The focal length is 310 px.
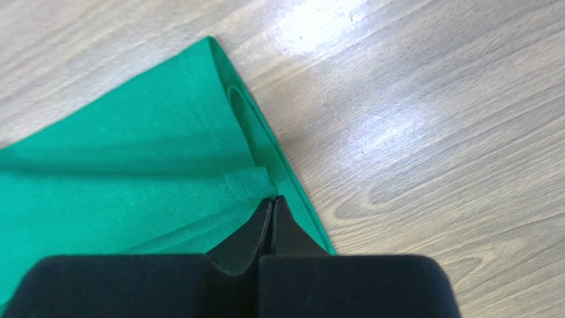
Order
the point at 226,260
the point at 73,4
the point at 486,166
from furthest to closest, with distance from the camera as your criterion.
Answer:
the point at 486,166 → the point at 73,4 → the point at 226,260

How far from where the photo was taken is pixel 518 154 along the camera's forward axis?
18.4 cm

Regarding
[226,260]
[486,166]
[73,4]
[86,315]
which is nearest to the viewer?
[86,315]

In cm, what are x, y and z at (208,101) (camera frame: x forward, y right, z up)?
(17.5, -4.2, 3.2)

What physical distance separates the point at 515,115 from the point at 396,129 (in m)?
0.070

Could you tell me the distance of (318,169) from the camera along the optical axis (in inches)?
7.42

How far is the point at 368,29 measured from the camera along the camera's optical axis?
16.6 cm

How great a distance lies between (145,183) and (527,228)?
0.807 feet

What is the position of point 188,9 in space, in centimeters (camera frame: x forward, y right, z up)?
(16.5, -5.0, 8.0)

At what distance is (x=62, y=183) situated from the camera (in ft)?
0.621

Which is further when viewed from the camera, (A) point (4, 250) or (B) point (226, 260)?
(A) point (4, 250)

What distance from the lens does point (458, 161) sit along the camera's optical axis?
18.6 centimetres

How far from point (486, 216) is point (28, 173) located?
28.9 centimetres

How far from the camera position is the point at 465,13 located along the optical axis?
163 millimetres

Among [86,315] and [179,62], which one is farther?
[179,62]

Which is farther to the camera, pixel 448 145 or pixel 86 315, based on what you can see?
pixel 448 145

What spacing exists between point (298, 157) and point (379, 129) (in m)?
0.050

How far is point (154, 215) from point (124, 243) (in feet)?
0.106

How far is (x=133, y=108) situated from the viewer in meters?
0.178

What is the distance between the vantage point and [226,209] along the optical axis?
0.190 meters

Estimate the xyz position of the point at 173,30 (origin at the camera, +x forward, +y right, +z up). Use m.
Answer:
(0.168, -0.059, 0.069)

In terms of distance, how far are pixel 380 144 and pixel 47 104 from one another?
0.197 meters

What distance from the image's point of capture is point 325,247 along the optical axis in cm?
20.3
